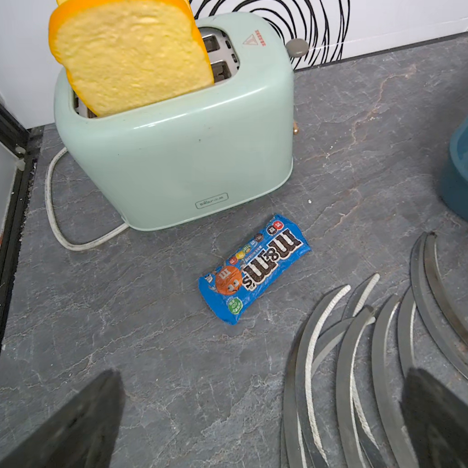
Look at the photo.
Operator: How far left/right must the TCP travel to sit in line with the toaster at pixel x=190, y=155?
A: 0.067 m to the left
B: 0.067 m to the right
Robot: A
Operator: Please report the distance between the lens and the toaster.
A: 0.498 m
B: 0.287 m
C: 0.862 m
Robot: B
